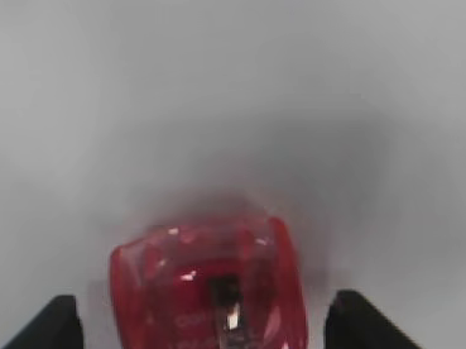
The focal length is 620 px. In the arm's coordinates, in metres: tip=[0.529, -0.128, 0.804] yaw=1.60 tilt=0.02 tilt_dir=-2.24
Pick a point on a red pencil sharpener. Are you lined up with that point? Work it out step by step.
Red pencil sharpener: pixel (209, 319)
Spot straight below the gripper: (200, 311)
Offset right in the picture ≈ 0.001 m
Offset up in the picture ≈ 0.000 m
Picture right, in the arm's axes = (cos(yaw), sin(yaw)) = (cos(1.60), sin(1.60)) = (-0.029, 1.000)
Picture up, in the arm's axes = (-sin(yaw), cos(yaw)) = (-1.000, -0.029)
Move = offset right * picture right + offset up * picture up = 0.001 * (-0.029, 1.000) + 0.000 * (-1.000, -0.029) = (0.000, 0.001) m
Target = tip + move = (0.529, -0.128) + (0.000, 0.001) = (0.529, -0.127) m
Distance to move = sqrt(0.000^2 + 0.001^2) = 0.001 m
Lined up (within 0.02 m)? 0.001 < 0.02, so yes
